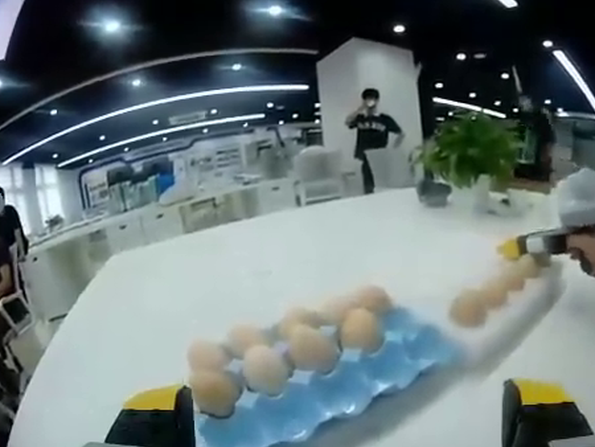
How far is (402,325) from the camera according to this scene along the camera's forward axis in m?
0.26

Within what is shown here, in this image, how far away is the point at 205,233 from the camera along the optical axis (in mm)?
993

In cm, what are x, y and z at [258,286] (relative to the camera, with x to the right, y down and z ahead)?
(-7.1, 11.0, 49.2)

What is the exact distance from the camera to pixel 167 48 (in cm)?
298.0

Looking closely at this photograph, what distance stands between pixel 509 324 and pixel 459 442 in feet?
0.48

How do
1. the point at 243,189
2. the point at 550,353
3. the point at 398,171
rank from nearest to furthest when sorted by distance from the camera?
1. the point at 550,353
2. the point at 398,171
3. the point at 243,189

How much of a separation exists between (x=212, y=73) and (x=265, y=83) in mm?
1055

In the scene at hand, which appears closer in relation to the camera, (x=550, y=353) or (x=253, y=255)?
(x=550, y=353)

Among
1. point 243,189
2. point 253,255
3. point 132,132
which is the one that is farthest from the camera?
point 132,132

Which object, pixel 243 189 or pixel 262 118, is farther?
pixel 262 118

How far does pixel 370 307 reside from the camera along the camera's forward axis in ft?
0.95

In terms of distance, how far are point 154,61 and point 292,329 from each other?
14.138 ft

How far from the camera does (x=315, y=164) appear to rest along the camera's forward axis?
3.25 metres

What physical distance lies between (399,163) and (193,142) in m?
4.31

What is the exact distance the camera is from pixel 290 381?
0.661ft

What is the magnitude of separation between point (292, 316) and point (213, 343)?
8.6cm

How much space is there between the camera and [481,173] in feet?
2.38

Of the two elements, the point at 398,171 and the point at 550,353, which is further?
the point at 398,171

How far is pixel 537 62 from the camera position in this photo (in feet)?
9.36

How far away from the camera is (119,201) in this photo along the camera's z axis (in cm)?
485.3

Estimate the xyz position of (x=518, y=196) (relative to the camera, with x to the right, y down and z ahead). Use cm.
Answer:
(71.7, -11.4, 71.4)

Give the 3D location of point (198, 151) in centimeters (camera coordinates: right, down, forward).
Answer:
(-200.7, -146.6, 531.2)

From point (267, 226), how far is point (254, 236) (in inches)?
4.01
